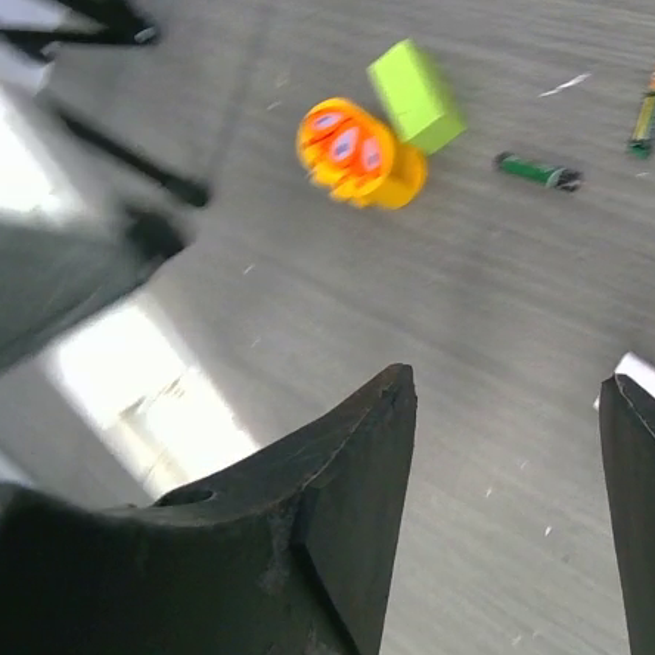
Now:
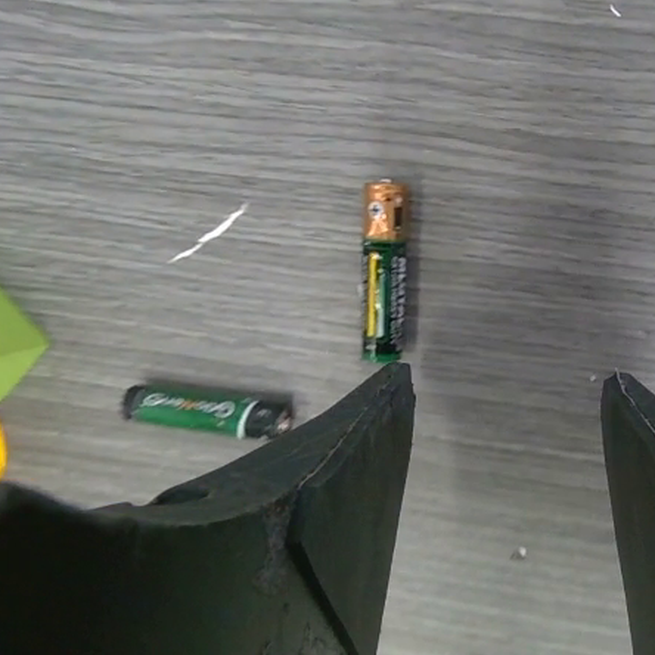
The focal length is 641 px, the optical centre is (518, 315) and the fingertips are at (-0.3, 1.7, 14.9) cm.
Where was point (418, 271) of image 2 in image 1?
out of view
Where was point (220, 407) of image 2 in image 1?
[544, 166]
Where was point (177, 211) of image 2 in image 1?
[552, 71]
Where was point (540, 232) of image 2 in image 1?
out of view
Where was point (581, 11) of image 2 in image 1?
out of view
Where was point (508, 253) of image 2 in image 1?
out of view
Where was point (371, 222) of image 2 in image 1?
out of view
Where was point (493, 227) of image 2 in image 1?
out of view
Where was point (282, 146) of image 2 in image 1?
[616, 45]
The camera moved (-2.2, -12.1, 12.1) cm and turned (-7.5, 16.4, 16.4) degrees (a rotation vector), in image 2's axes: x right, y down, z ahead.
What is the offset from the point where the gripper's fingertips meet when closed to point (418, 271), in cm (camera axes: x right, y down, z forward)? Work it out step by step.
In image 1: out of view, so can't triangulate
Depth by eye ≈ 15.8 cm
Right of the camera = (x − centre x) × depth ÷ focal length = (418 − 518) × 15.8 ÷ 641 = -2.5 cm
Down from the camera = (y − centre y) × depth ÷ focal length = (271 − 315) × 15.8 ÷ 641 = -1.1 cm
From the fingertips = (right, down, depth) − fingertips = (-2.5, -1.1, 15.8) − (-0.3, 1.7, 14.9) = (-2.2, -2.8, 0.9) cm
Between the fingers? no
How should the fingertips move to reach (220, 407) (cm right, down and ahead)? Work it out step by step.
In image 1: (544, 166)
Lens distortion: small
Without the rotation = (544, 166) rotated by (7.5, -16.4, -16.4) degrees = (296, 93)
Shift in y = 93 − 407 = -314 px
Pixels from centre = 93 − 315 = -222 px
Depth = (focal length × move down − pixels from centre × move ahead) ÷ shift = (641 × (-12.1) − (-222) × 12.1) ÷ (-314) = (-7756.1 − (-2686.2)) ÷ (-314) = -5069.9 ÷ (-314) = 16.1 cm
Right of the camera = (x − centre x) × depth ÷ focal length = (220 − 518) × 16.1 ÷ 641 = -7.5 cm
Down from the camera = (y − centre y) × depth ÷ focal length = (407 − 315) × 16.1 ÷ 641 = 2.3 cm
From the fingertips = (right, down, depth) − fingertips = (-7.5, 2.3, 16.1) − (-0.3, 1.7, 14.9) = (-7.2, 0.6, 1.2) cm
Between the fingers? no
